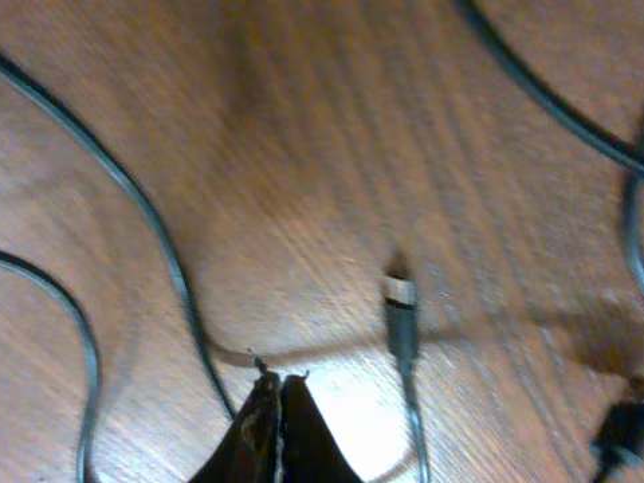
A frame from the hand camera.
[request] Of the spot at (95, 452) and the spot at (604, 213), which one is farther from the camera?
Options: the spot at (95, 452) | the spot at (604, 213)
[reply] the spot at (95, 452)
[request] Of the spot at (464, 439) and the spot at (475, 311), which one is farther from the camera?
Options: the spot at (475, 311) | the spot at (464, 439)
[reply] the spot at (464, 439)
[request] Find the distance between the spot at (189, 321) and the camera.
Options: 4.9 in | 8.7 in
[reply] 4.9 in
[request] Measure the spot at (464, 439) to the spot at (95, 452), straight line.
Options: 2.3 in | 5.0 in
[reply] 5.0 in
